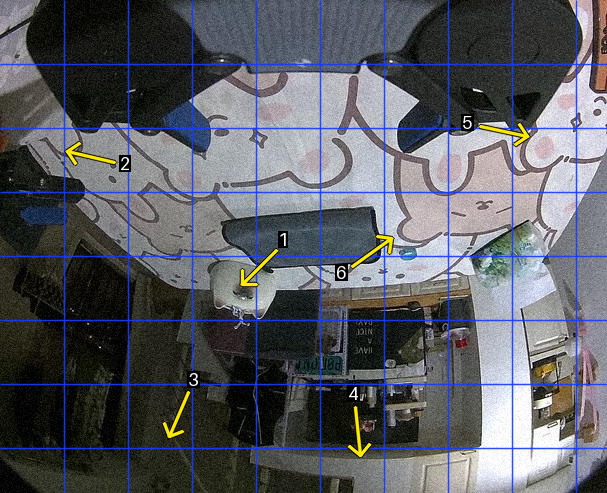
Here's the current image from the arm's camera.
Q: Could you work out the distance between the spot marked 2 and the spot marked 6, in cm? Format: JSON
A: {"answer_cm": 70.7}
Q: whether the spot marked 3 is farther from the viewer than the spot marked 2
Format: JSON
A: {"answer": true}
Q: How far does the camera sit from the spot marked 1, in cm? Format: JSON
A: {"answer_cm": 66.8}
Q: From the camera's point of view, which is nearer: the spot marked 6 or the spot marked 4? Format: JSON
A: {"answer": "spot marked 6"}
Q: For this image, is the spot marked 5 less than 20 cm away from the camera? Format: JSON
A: {"answer": false}
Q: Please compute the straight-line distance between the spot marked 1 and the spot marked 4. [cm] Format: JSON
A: {"answer_cm": 184.7}
